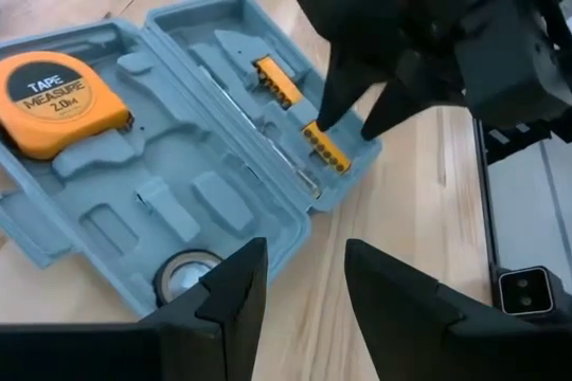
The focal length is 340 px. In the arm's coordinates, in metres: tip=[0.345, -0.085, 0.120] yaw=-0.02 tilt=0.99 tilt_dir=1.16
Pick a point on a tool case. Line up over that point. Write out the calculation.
Tool case: pixel (168, 181)
Going straight down, the gripper lands at: (196, 318)
Gap right in the picture ≈ -0.032 m
Gap up in the picture ≈ 0.080 m
Picture right, in the arm's axes = (cos(yaw), sin(yaw)) = (cos(-0.02), sin(-0.02)) = (1.000, -0.020)
Picture up, in the arm's axes = (-sin(yaw), cos(yaw)) = (0.020, 1.000)
Move = gap right × picture right + gap up × picture up = -0.032 × (1.000, -0.020) + 0.080 × (0.020, 1.000) = (-0.030, 0.081) m
New position = tip + move = (0.345, -0.085) + (-0.030, 0.081) = (0.315, -0.004) m
Distance to move = √((-0.030)² + 0.081²) = 0.086 m
Lined up before moving (within 0.02 m)? 0.086 ≥ 0.02, so no
